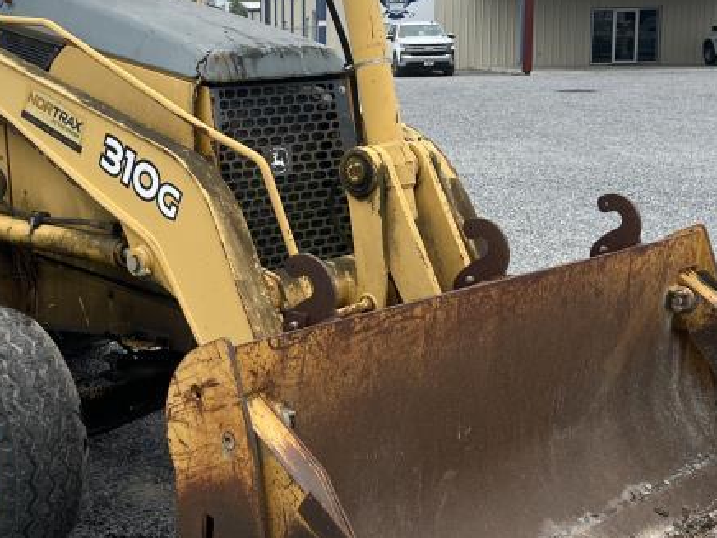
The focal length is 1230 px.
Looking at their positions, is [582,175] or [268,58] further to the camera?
[582,175]

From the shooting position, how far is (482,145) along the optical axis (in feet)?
53.5

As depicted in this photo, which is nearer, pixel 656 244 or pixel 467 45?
pixel 656 244

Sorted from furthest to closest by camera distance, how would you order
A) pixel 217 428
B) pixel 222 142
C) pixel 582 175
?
pixel 582 175 → pixel 222 142 → pixel 217 428

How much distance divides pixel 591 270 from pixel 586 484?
0.66 m

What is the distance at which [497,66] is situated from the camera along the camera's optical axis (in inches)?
1557

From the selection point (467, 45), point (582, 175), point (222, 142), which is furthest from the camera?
point (467, 45)

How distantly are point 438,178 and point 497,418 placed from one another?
2.94 feet

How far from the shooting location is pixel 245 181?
3844 millimetres

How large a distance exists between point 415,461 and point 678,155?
12357 mm

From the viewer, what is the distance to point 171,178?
11.8 feet

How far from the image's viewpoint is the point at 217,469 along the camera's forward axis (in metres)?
2.91

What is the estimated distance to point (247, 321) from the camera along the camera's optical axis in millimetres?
3409

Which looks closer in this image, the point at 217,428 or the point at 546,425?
the point at 217,428

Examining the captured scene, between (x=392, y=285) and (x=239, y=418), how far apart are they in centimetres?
114

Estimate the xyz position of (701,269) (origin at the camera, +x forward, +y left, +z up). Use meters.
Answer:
(4.36, -1.16, 0.00)

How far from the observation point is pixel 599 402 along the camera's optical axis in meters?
4.02

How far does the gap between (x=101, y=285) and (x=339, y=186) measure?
0.97 m

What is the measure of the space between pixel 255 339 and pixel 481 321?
0.73m

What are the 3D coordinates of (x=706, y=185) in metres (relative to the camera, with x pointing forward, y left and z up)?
(12.61, -3.42, 0.84)

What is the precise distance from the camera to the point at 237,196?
3830 millimetres

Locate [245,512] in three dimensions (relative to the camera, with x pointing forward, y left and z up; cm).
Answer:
(286, 26, -57)

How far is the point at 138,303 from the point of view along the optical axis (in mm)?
4333
